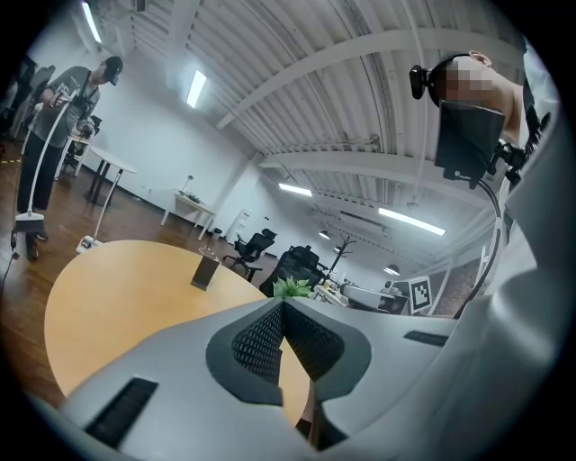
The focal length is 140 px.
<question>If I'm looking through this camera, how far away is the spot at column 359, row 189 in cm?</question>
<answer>305.5 centimetres</answer>
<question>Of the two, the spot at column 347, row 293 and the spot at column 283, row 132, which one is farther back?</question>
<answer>the spot at column 283, row 132</answer>
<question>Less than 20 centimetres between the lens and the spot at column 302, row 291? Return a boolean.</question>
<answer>false</answer>
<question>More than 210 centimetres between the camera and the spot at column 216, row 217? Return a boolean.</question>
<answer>true</answer>
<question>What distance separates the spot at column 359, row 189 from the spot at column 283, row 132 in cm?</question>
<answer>222.8 centimetres</answer>
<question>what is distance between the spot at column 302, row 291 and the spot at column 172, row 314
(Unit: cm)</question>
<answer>48.5 centimetres</answer>
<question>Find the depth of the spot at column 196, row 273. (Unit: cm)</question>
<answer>56.5 centimetres</answer>
